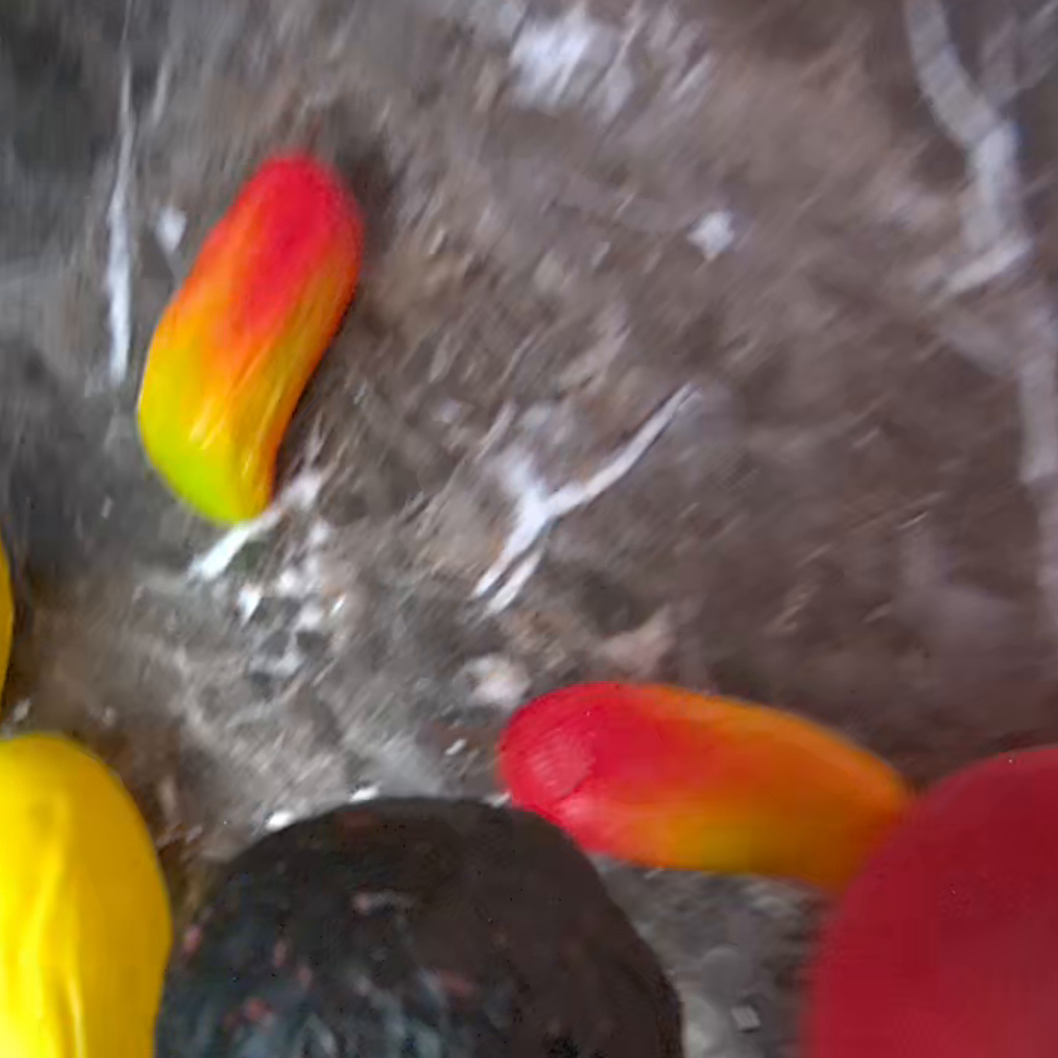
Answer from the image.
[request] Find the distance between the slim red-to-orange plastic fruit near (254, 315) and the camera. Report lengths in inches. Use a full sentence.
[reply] From the lens, the slim red-to-orange plastic fruit near (254, 315) is about 8.9 in away.
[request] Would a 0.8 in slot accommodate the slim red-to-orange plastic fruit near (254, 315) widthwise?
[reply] no
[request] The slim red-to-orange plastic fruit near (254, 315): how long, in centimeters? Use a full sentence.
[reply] The physical length of the slim red-to-orange plastic fruit near (254, 315) comes to roughly 8.1 cm.
